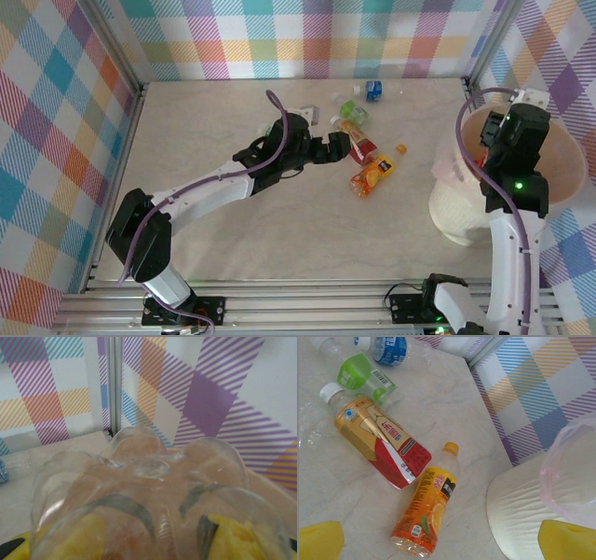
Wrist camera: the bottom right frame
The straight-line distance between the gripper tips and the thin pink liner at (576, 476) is 0.282 m.
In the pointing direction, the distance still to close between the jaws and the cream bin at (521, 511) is 0.208 m.
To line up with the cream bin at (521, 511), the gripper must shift right.
